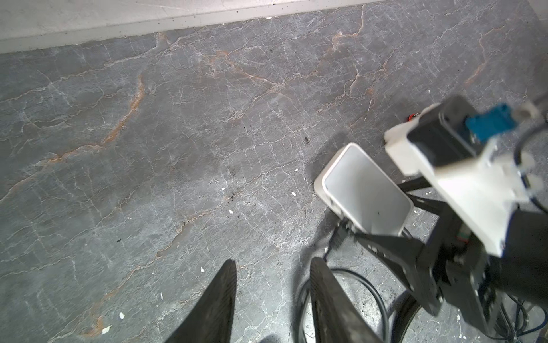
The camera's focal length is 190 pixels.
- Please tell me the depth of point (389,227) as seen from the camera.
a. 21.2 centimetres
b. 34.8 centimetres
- a.
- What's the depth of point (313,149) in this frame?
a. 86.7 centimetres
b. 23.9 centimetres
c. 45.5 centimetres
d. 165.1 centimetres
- b.
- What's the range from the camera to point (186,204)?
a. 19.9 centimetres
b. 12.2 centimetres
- a.
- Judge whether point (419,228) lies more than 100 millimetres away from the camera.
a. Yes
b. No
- a.
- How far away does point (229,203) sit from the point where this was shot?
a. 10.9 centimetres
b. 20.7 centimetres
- b.
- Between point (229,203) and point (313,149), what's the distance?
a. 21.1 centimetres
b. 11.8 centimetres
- b.
